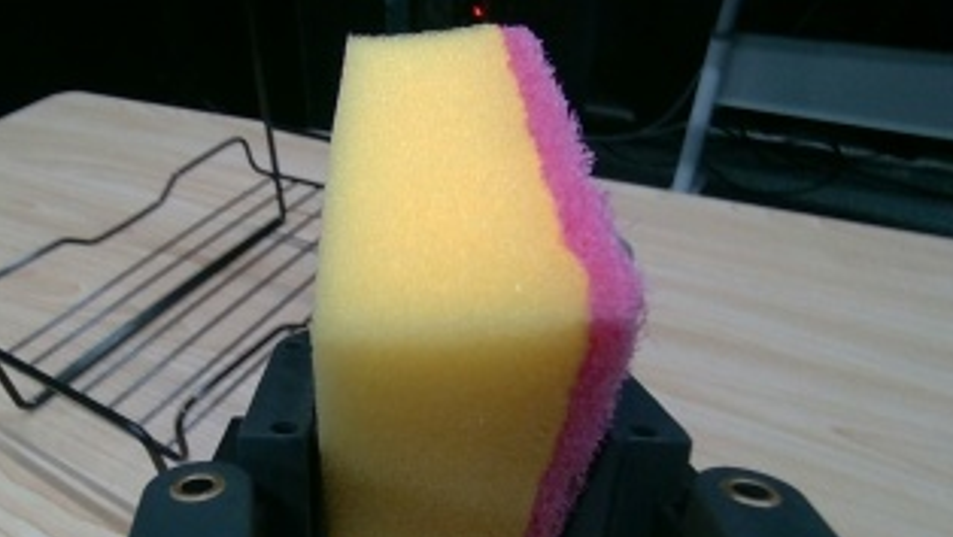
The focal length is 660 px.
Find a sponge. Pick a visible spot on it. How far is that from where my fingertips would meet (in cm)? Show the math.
Where the fingertips would meet: at (433, 399), depth ≈ 11.2 cm
Sponge: at (478, 283), depth ≈ 6.0 cm
Forward = object depth − fingertip depth = 6.0 − 11.2 = -5.2 cm
Right of the fingertips ≈ 0.0 cm
Down from the fingertips ≈ -1.4 cm
Total distance = √(forward² + right² + down²) = √((-5.2)² + 0.0² + (-1.4)²) = 5.4 cm
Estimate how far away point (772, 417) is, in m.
0.277
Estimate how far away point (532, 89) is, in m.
0.082
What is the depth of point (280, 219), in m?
0.428
